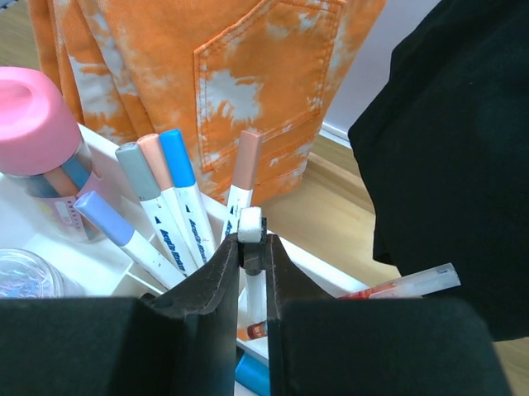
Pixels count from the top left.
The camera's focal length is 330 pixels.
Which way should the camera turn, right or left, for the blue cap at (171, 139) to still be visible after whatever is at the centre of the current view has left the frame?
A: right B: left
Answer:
B
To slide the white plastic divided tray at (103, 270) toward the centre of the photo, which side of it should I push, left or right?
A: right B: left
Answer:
B
